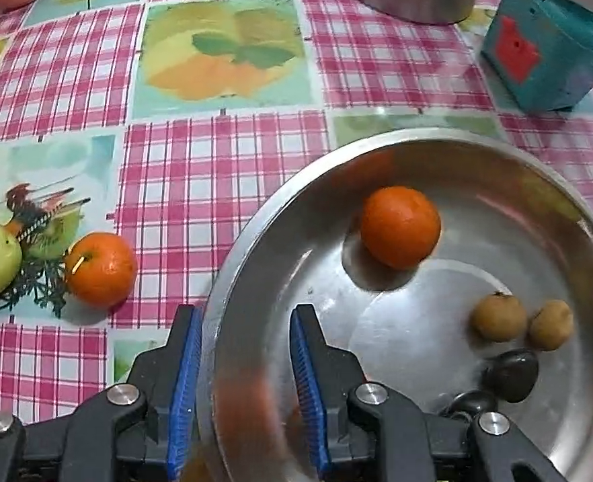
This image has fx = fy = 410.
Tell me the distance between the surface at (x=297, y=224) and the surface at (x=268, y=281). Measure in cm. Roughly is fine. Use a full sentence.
The surface at (x=268, y=281) lies at a distance from the surface at (x=297, y=224) of about 3 cm.
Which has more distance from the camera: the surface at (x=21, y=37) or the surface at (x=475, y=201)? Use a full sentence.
Given the surface at (x=475, y=201) and the surface at (x=21, y=37), the farther one from the lens is the surface at (x=21, y=37).
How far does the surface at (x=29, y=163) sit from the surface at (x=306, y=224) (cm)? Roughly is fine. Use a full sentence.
In the real scene, the surface at (x=306, y=224) and the surface at (x=29, y=163) are separated by 18 cm, point to point.
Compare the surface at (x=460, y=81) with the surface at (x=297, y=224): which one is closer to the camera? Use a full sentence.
Comparing how far the surface at (x=460, y=81) and the surface at (x=297, y=224) are from the camera, the nearer is the surface at (x=297, y=224).
